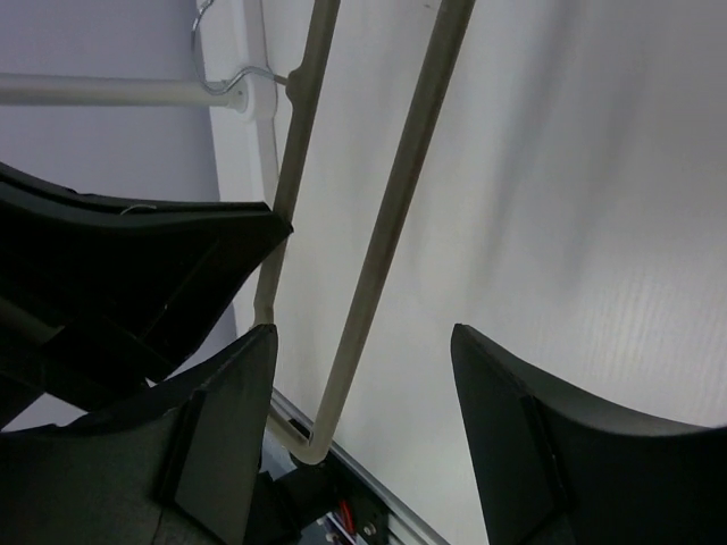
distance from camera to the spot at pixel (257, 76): 44.4 centimetres.
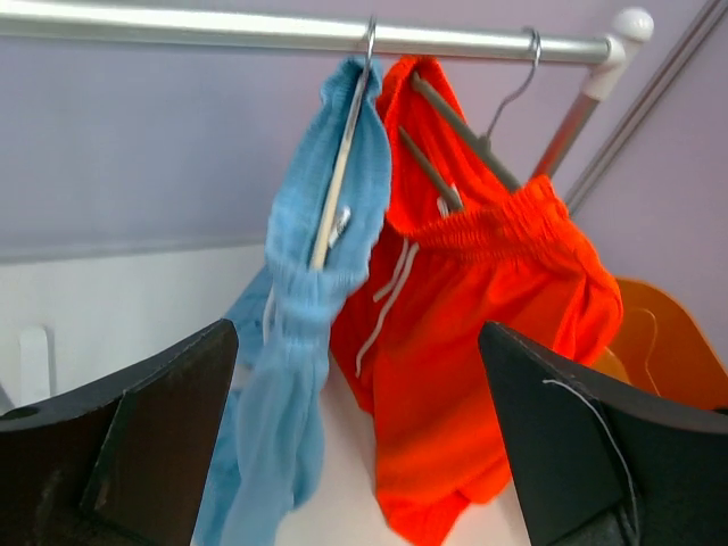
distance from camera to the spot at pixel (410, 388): 50.0 centimetres.
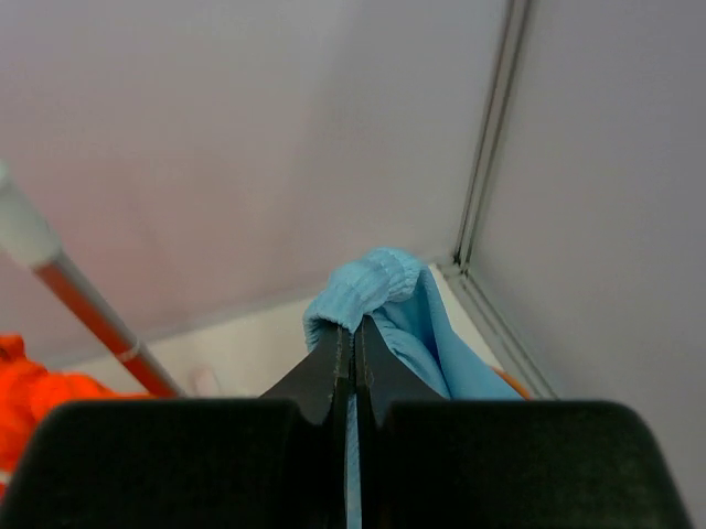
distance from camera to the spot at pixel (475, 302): 81.1 centimetres.
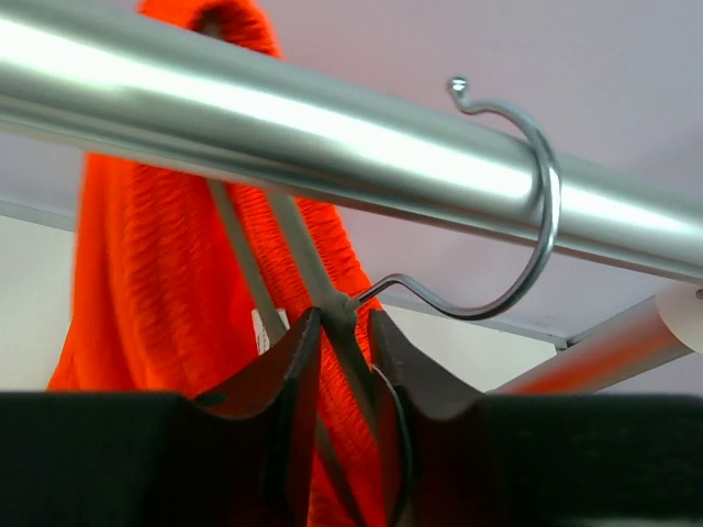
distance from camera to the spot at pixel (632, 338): 15.3 centimetres.
